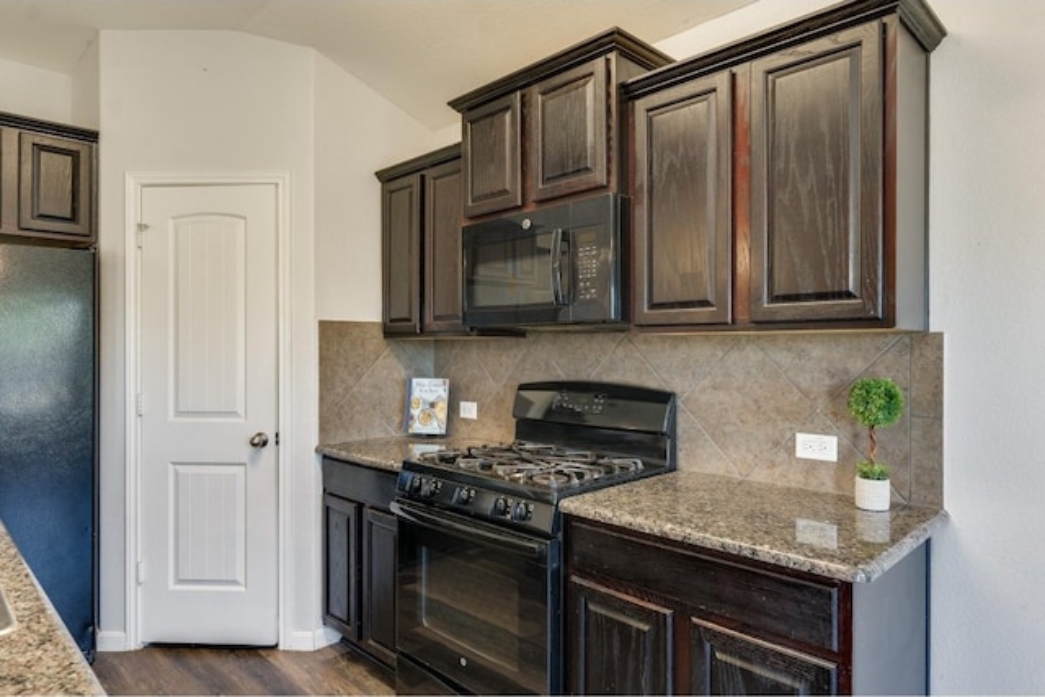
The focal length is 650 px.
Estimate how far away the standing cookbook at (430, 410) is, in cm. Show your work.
Edges: (427, 377), (427, 436)
Physical span ≈ 28.8 cm
Span in pixels = 436 - 377 = 59 px
Distance from the camera = focal length · physical span / span in pixels = 650 · 28.8 / 59 = 317.3 cm
